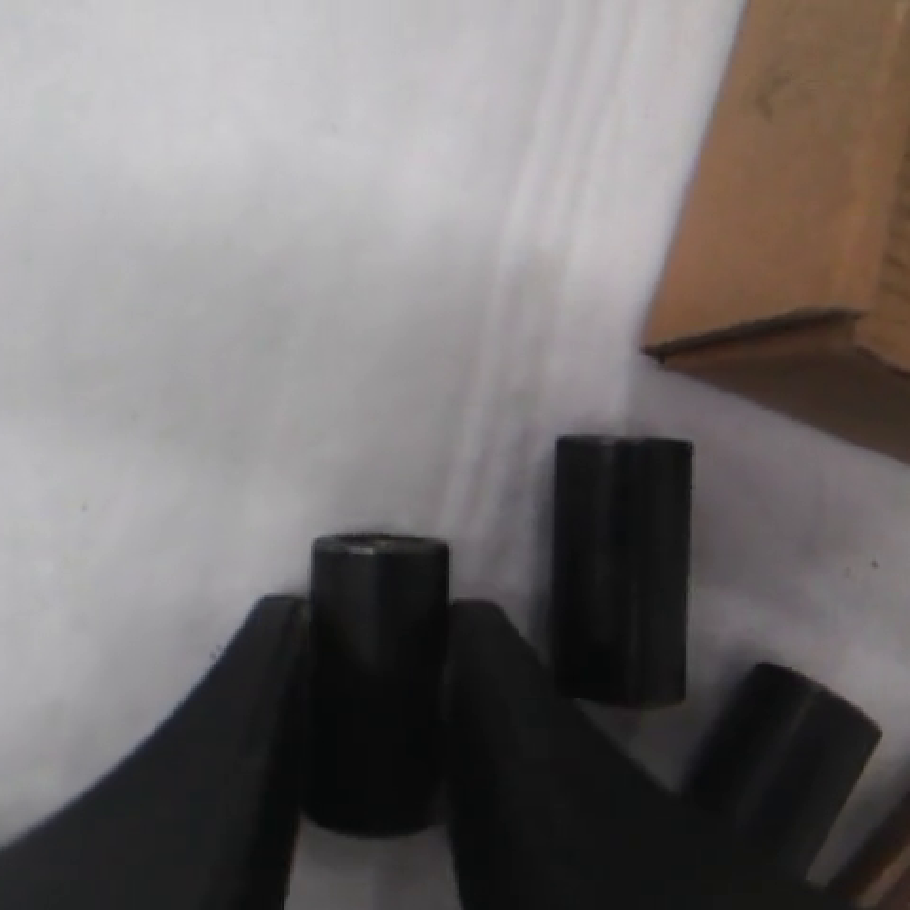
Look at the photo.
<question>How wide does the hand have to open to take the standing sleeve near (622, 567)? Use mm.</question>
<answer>about 17 mm</answer>
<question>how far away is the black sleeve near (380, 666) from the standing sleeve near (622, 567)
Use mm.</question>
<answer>about 34 mm</answer>
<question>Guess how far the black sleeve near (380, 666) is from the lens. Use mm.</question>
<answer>about 109 mm</answer>
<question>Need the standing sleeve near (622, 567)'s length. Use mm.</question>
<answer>about 33 mm</answer>
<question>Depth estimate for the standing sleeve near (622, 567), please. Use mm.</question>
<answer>about 118 mm</answer>
